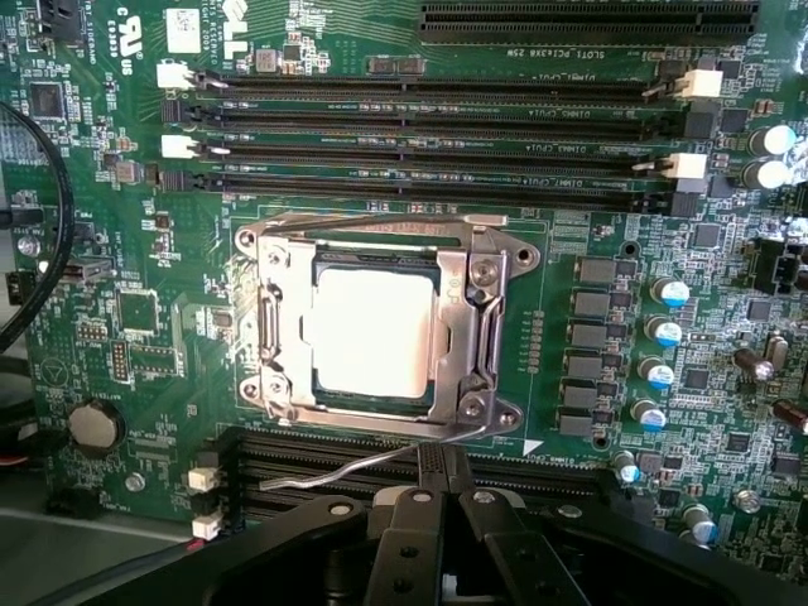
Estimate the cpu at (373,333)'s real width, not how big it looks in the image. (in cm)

About 4.2 cm

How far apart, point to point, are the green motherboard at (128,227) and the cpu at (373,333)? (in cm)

About 9.8 cm

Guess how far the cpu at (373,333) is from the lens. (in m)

About 0.165 m

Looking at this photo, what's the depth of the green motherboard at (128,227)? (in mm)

About 178 mm

